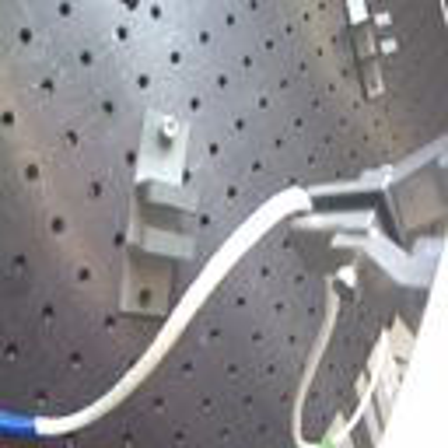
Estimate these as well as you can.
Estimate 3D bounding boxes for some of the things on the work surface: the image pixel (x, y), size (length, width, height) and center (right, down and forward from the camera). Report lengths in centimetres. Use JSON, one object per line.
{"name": "gray plastic bracket", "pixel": [159, 194], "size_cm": [8.5, 2.9, 2.8], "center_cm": [-3.3, -0.4, 19.3]}

